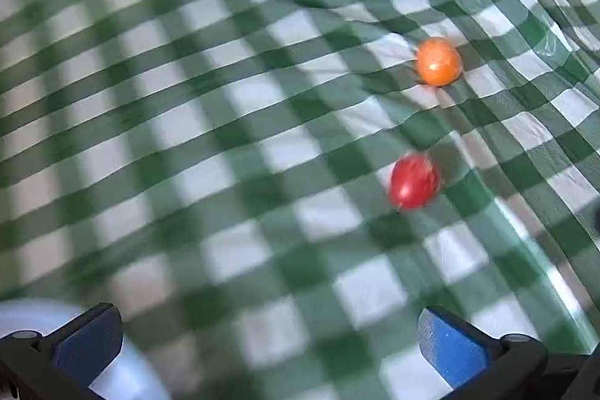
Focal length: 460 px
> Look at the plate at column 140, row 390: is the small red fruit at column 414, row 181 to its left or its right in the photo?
right
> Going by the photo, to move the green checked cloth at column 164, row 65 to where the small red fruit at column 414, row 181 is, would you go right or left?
right
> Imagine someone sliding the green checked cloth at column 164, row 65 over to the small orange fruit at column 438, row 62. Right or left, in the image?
right
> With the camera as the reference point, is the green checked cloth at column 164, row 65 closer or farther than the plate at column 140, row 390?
farther
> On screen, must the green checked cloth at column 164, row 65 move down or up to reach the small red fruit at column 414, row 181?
down
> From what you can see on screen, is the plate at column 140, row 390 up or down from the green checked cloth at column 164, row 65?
down
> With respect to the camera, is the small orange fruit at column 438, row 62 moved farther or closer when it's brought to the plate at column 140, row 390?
closer
